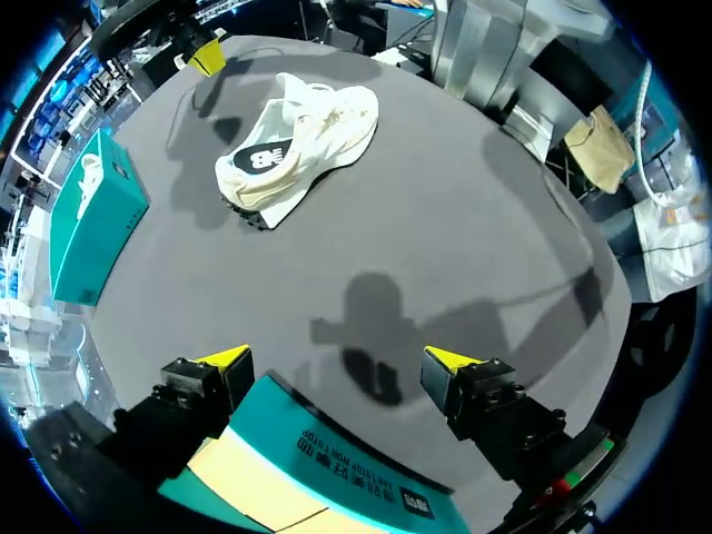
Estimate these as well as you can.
checking depth order, the spot at pixel (444, 332) or the spot at pixel (424, 130) nearer the camera?
Answer: spot at pixel (444, 332)
Estimate the distance that separates the spot at pixel (424, 130) and the spot at pixel (314, 299). Measure in centimeters. Leave out the unit.
Answer: 33.4
What's the depth to the spot at pixel (444, 79), in centimeters? Leave out the unit.
Answer: 55.7
Camera distance of the spot at pixel (314, 299), in centimeters? Leave out the unit.
Answer: 29.7
Which one is closer up, the spot at pixel (521, 117) or the spot at pixel (433, 289)?
Answer: spot at pixel (433, 289)
Estimate how far from the lens the spot at pixel (315, 384) is. Measure in centimeters. Leave out the unit.
Answer: 27.4
dist the spot at pixel (315, 384) to the spot at pixel (521, 117), in centimeters? Leave out the unit.
Answer: 113.4
